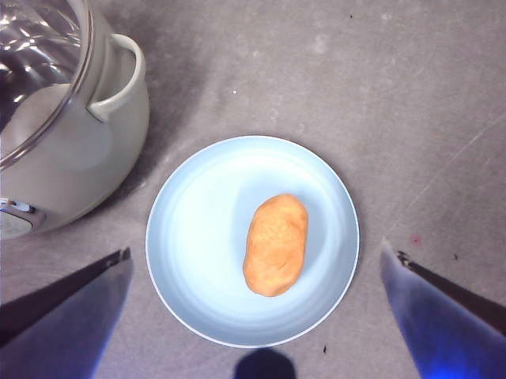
If detections are sorted by top-left-origin y in descending order, which comes first, the potato near column 278, row 228 or the lid near column 44, row 33?
=> the potato
A hand sweeping in sideways from the left side of the frame would come level with which one first, the potato near column 278, row 228 or the lid near column 44, row 33?
=> the lid
To widen the gap between the lid near column 44, row 33 and the potato near column 278, row 228 by nudging only the potato near column 278, row 228, which side of the potato near column 278, row 228 do you touch, right or left, in the camera's view?
=> left
Compared with the potato near column 278, row 228, does the lid near column 44, row 33 have more room between it and the photo's bottom edge?
=> yes
